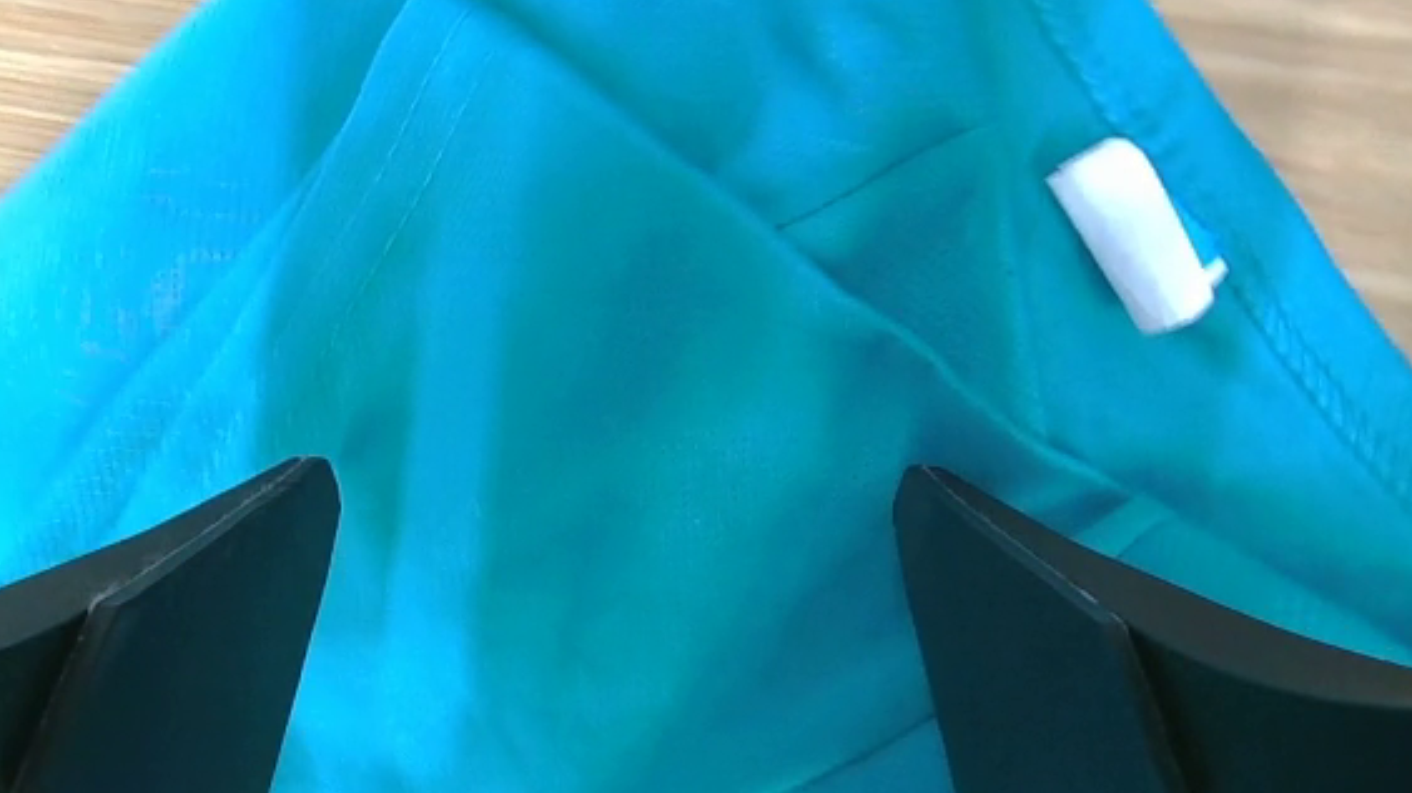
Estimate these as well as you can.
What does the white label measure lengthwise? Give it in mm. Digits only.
28
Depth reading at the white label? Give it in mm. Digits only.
134
